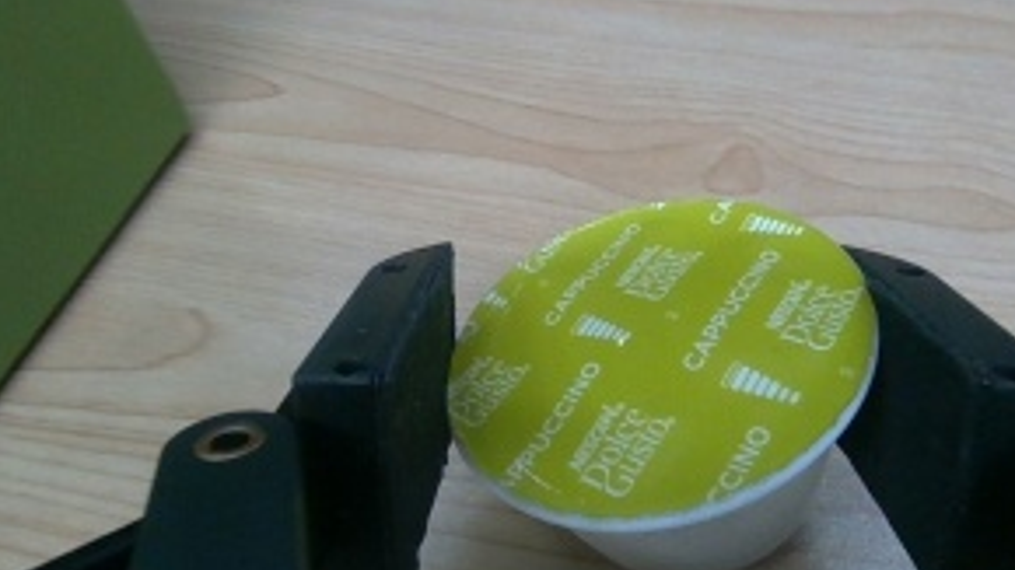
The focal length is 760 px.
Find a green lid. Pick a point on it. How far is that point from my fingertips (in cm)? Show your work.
Where the fingertips would meet: pixel (625, 316), depth: about 11.2 cm
Green lid: pixel (666, 351), depth: about 8.2 cm
Ahead = object depth - fingertip depth = 8.2 - 11.2 = -3.0 cm
Right of the fingertips: about 0.2 cm
Down from the fingertips: about 0.2 cm
Distance = sqrt(ahead^2 + right^2 + down^2) = sqrt((-3.0)^2 + 0.2^2 + 0.2^2) = 3.0 cm
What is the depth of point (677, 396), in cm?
7.7
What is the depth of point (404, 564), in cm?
7.5
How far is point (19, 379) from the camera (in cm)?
13.3
